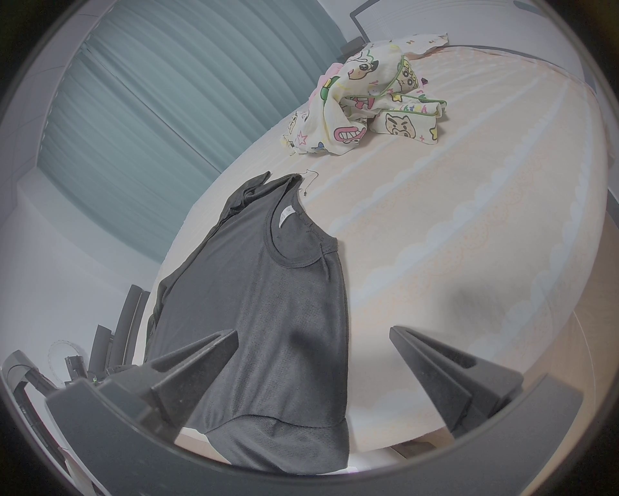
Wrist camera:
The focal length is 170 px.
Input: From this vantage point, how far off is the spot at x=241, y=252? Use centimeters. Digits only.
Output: 24.7
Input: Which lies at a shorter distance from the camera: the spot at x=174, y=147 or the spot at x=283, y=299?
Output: spot at x=283, y=299
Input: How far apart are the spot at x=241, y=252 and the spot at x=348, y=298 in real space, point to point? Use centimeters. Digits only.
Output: 18.8
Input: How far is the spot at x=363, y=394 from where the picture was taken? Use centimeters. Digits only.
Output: 7.8
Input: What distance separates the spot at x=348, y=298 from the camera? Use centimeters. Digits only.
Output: 12.0
